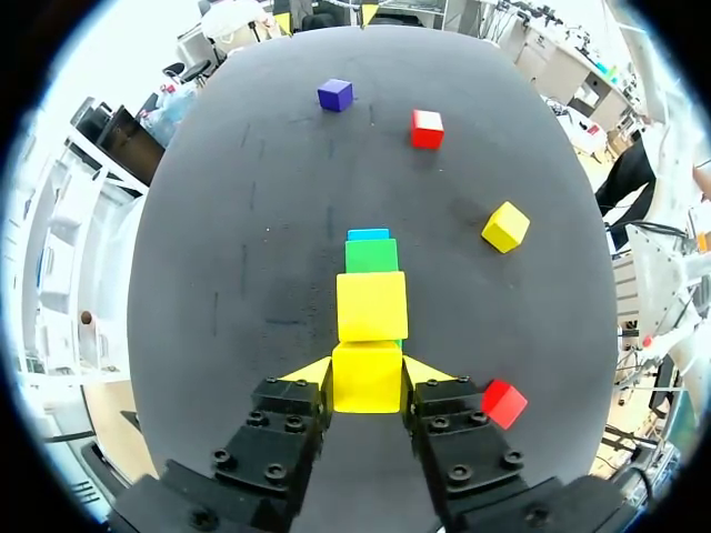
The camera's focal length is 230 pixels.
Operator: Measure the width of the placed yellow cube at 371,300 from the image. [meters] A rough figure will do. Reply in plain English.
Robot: 0.03 meters or so.
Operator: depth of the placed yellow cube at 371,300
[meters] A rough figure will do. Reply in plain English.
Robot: Roughly 0.10 meters.
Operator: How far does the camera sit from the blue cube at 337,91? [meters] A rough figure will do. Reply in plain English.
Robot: The depth is 0.21 meters.
